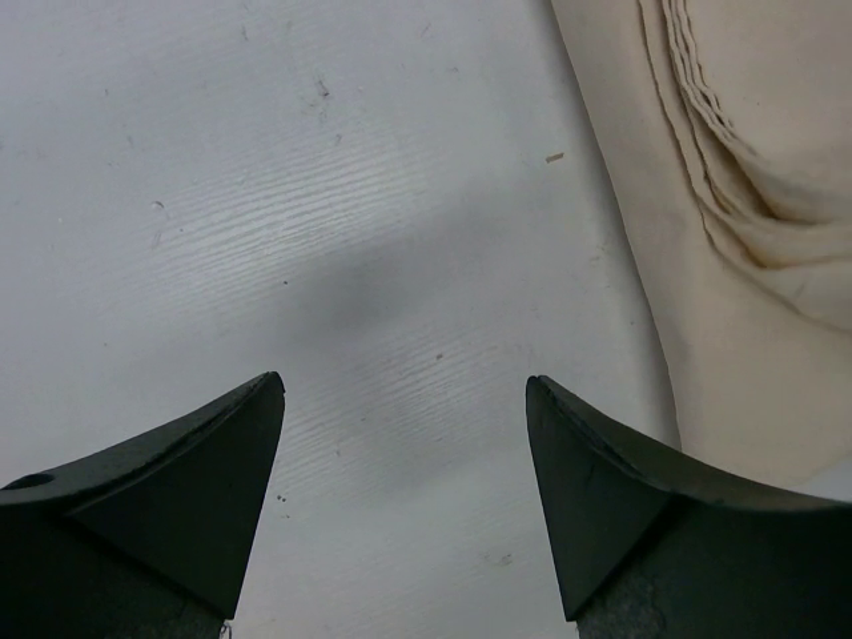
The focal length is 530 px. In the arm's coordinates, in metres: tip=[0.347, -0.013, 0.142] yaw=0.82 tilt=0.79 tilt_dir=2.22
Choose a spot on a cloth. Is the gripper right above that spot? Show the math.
Cloth: pixel (767, 222)
Going straight down, the gripper lands at: (377, 331)
Error right in the image ≈ 0.169 m
Error up in the image ≈ 0.054 m
Image right, in the arm's axes = (cos(yaw), sin(yaw)) = (cos(0.82), sin(0.82)) = (0.682, 0.731)
Image up, in the arm's axes = (-sin(yaw), cos(yaw)) = (-0.731, 0.682)
Move = error right × image right + error up × image up = 0.169 × (0.682, 0.731) + 0.054 × (-0.731, 0.682) = (0.076, 0.160) m
Target = tip + move = (0.347, -0.013) + (0.076, 0.160) = (0.423, 0.147) m
Length of the move = √(0.076² + 0.160²) = 0.177 m
Lined up (within 0.02 m)? 0.177 ≥ 0.02, so no
